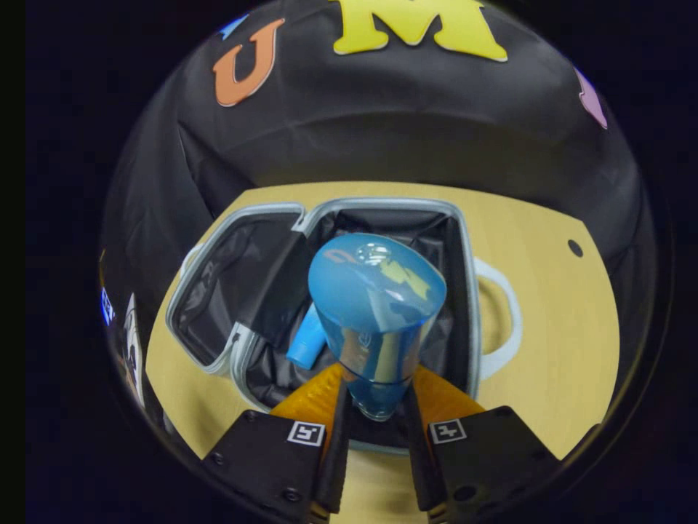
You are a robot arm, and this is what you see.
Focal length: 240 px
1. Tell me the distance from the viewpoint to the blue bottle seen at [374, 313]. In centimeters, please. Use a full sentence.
The blue bottle seen at [374, 313] appears at a camera distance of 6.3 cm.
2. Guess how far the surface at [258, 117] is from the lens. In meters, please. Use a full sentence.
The depth of the surface at [258, 117] is 0.413 m.
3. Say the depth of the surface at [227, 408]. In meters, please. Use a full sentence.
The surface at [227, 408] lies at roughly 0.221 m from the camera.
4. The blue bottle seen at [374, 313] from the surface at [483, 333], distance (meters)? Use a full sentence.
The distance from the blue bottle seen at [374, 313] to the surface at [483, 333] is 0.268 m.
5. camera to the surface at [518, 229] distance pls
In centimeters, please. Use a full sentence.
Relative to the camera, the surface at [518, 229] sits at a depth of 36.0 cm.
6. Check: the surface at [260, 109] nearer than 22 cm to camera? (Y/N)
N.
